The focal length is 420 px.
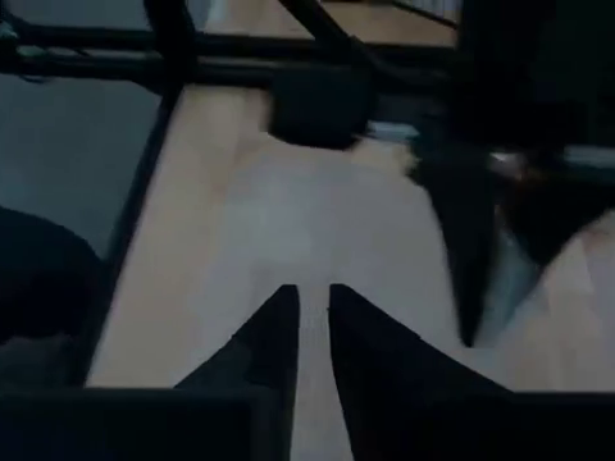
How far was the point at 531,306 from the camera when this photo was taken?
379 millimetres

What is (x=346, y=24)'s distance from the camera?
1.887ft

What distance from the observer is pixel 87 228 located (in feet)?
1.311

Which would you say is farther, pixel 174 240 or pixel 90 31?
pixel 90 31

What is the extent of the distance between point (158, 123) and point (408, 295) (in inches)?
13.08

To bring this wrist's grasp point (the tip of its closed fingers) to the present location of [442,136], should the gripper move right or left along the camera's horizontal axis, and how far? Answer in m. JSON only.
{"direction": "right", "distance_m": 0.049}

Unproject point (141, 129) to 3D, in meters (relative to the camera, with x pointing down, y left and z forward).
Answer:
(-0.122, 0.202, 0.488)

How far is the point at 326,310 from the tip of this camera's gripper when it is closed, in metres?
0.257

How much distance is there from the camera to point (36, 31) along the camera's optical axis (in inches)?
19.81

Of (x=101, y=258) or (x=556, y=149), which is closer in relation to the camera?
(x=556, y=149)

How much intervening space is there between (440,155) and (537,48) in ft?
0.146

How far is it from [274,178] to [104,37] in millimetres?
305

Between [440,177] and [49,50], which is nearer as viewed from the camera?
[440,177]

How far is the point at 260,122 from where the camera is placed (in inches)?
18.79

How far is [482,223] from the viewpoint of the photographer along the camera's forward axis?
6.48 inches

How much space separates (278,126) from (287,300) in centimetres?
8.5

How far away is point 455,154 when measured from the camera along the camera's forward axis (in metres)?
0.157

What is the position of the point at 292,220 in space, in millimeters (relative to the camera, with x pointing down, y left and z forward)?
(-9, 15, 408)

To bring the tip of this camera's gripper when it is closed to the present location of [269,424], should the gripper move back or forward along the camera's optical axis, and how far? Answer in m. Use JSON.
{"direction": "back", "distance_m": 0.074}

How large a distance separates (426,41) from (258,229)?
1.168ft

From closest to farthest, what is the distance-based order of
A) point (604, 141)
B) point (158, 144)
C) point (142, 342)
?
1. point (604, 141)
2. point (142, 342)
3. point (158, 144)

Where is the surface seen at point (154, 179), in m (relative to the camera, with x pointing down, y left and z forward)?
(-0.054, 0.162, 0.426)

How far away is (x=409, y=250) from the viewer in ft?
1.310

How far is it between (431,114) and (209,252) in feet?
0.885

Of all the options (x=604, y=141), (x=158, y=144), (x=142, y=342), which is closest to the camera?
(x=604, y=141)

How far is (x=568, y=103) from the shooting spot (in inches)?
5.81

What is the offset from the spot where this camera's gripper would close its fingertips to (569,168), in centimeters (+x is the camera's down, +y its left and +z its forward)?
(-4.0, -8.8, 3.9)
